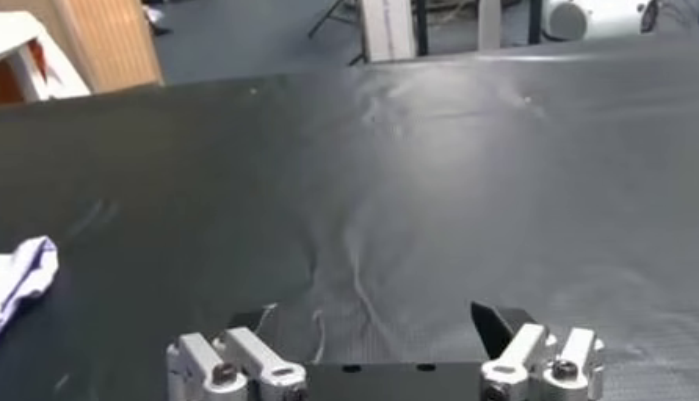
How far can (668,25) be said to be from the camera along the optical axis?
2627 mm

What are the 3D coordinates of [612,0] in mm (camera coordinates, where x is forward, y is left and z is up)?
(2463, -1271, 968)

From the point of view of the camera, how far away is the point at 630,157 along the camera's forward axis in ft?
1.242

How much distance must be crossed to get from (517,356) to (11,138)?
1.906 feet

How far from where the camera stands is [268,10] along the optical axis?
13.329 ft

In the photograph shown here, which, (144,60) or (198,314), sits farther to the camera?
(144,60)

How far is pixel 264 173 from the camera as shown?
0.426m

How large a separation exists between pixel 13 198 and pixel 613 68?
570 mm

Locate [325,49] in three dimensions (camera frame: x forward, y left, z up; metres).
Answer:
(3.137, 0.149, 0.921)

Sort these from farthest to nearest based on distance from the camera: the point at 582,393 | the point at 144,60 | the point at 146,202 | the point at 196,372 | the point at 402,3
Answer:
the point at 144,60 > the point at 402,3 > the point at 146,202 > the point at 196,372 > the point at 582,393

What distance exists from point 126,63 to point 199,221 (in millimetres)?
2547

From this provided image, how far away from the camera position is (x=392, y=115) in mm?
482

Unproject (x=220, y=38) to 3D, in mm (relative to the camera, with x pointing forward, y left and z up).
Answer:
(3601, 907, 1136)

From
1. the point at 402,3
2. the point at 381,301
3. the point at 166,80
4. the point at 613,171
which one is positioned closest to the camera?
the point at 381,301

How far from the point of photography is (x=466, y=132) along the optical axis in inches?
17.22

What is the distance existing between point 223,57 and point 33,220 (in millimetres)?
3057

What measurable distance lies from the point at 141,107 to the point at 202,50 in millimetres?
3069

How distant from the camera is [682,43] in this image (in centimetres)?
53.1

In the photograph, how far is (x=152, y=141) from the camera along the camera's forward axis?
501 millimetres

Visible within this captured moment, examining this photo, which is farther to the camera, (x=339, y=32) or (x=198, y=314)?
(x=339, y=32)

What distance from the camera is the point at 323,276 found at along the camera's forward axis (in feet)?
1.038

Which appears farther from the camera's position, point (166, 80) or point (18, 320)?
point (166, 80)

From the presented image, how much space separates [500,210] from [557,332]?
10.5cm
